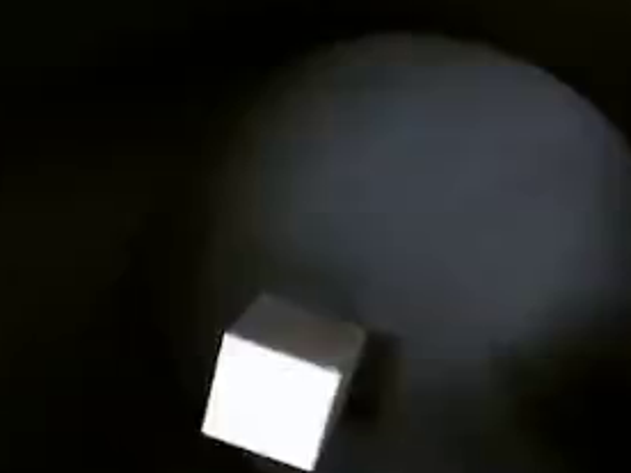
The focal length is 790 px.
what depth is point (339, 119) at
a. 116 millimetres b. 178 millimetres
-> b
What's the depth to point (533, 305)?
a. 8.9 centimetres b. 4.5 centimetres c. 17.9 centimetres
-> c
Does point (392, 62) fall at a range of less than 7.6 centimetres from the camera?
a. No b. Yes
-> a
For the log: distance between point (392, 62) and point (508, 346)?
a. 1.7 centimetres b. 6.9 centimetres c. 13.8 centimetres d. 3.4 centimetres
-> b
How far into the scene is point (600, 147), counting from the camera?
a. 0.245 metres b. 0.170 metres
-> b
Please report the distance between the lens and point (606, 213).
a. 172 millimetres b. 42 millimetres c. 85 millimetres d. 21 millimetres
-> a
